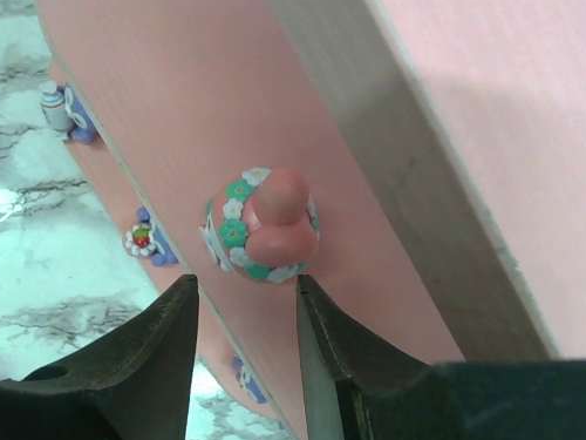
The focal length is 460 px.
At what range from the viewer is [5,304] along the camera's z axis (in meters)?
0.344

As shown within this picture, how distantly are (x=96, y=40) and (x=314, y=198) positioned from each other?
123 mm

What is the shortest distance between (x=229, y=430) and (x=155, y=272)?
0.163m

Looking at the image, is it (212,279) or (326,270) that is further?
(326,270)

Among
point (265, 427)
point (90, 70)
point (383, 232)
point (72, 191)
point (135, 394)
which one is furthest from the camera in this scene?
point (265, 427)

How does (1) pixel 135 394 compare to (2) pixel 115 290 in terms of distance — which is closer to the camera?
(1) pixel 135 394

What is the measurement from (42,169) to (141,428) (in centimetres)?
34.0

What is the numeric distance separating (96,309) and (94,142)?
0.446 ft

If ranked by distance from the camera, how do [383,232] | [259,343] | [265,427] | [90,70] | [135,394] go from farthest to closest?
[265,427], [383,232], [259,343], [90,70], [135,394]

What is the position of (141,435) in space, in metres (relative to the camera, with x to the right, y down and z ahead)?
(-0.027, 0.038, 0.078)

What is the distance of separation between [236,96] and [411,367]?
17.0cm

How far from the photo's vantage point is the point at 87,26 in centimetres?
19.6

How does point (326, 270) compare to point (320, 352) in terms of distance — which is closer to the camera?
point (320, 352)

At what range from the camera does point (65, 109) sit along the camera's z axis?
30.6 centimetres

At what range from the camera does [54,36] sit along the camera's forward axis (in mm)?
191

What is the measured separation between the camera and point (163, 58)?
0.679ft

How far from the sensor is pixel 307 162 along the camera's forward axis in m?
0.229

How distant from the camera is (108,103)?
199 millimetres

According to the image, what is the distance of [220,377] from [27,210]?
20.8 centimetres

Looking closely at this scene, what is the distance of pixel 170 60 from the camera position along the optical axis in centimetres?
20.8

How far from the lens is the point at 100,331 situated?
0.371 metres

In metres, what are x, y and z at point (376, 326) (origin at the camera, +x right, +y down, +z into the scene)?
(0.044, 0.057, 0.247)

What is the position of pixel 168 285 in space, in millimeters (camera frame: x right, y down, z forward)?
(-101, 53, 368)
